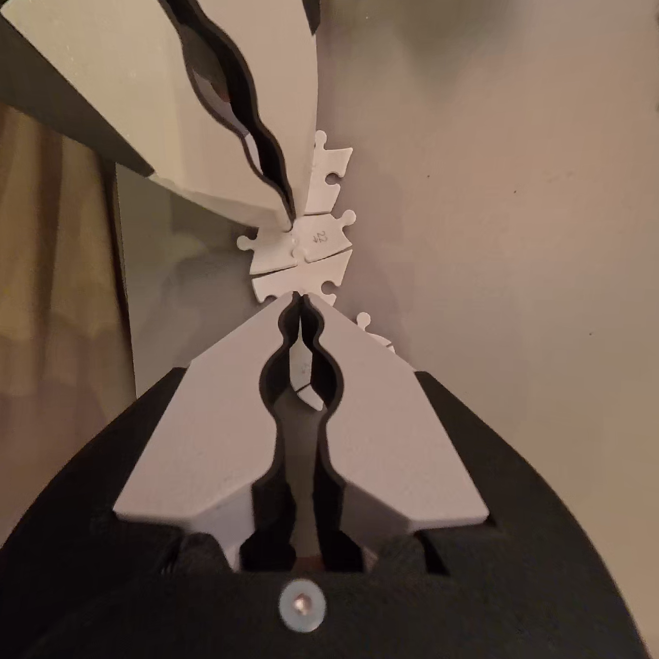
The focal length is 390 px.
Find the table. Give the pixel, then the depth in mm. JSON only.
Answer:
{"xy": [517, 222], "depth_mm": 165}

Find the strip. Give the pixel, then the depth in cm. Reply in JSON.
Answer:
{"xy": [301, 256], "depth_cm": 15.7}

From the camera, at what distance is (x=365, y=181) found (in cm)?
16.3

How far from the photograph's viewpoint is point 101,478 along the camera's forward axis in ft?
0.216

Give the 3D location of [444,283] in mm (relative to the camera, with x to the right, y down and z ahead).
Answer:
(45, -18, 161)

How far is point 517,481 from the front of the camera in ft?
0.237

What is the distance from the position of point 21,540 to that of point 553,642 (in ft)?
0.243

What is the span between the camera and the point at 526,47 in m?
0.173

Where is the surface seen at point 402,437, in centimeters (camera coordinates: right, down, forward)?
(1.4, 2.2, 7.9)

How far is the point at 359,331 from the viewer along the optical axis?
112mm

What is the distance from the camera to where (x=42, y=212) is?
158 millimetres

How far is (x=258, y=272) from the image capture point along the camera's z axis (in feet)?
0.507

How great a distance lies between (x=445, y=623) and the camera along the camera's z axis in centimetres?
4.9

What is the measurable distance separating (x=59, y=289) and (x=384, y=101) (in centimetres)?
15.9

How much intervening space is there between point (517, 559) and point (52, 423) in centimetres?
17.2

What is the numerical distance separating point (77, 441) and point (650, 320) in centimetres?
23.9
